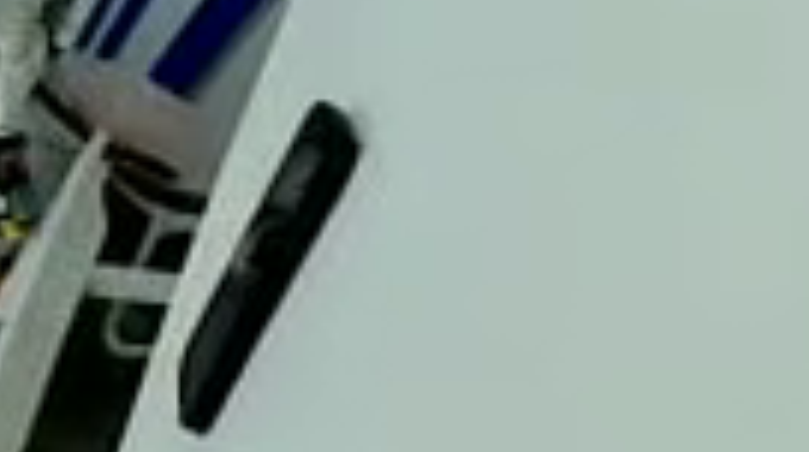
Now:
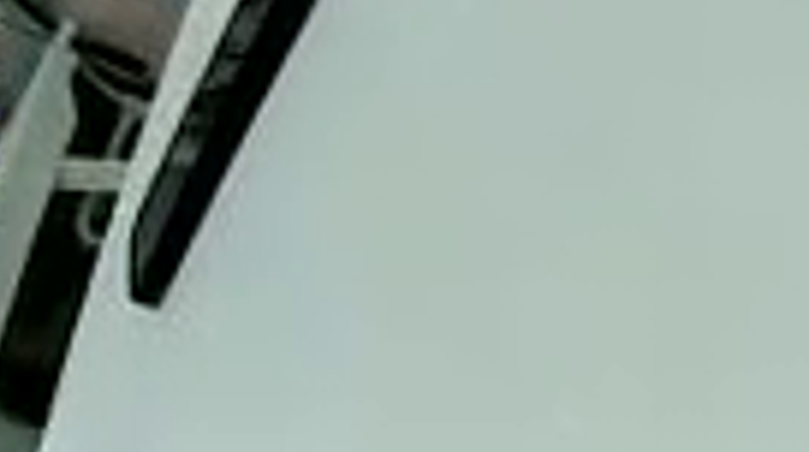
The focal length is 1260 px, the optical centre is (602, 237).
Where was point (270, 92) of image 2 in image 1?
[314, 246]
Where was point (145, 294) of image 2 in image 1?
[194, 421]
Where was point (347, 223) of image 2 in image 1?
[388, 375]
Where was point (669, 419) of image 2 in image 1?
out of view
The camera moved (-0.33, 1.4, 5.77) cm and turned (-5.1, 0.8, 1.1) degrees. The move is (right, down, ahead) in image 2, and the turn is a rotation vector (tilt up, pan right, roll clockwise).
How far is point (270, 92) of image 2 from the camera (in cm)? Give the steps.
In image 1: (314, 246)
Lens distortion: too large to triangulate
Estimated depth ~ 46.9 cm
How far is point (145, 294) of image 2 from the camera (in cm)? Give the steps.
In image 1: (194, 421)
Lens distortion: too large to triangulate
Estimated depth ~ 49.0 cm
